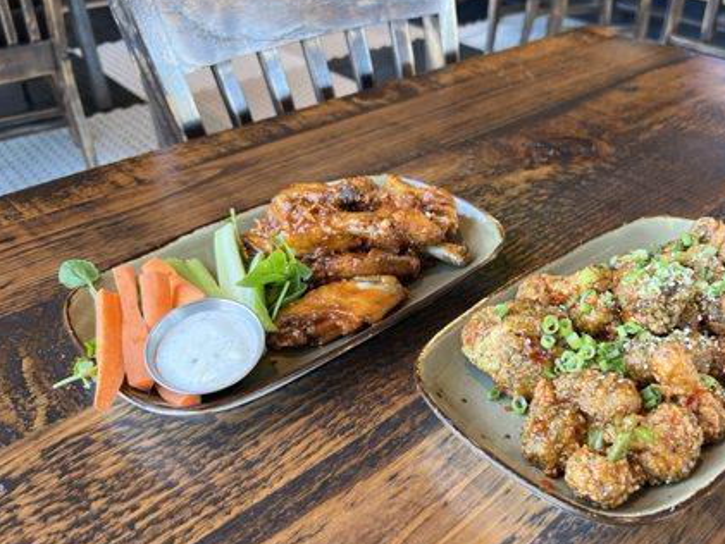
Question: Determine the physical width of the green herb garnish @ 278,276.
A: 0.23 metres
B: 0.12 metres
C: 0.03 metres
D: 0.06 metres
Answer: C

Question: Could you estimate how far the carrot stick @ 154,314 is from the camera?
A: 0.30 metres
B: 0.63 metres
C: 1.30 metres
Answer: B

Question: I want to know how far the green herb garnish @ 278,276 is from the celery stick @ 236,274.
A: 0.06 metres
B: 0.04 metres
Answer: B

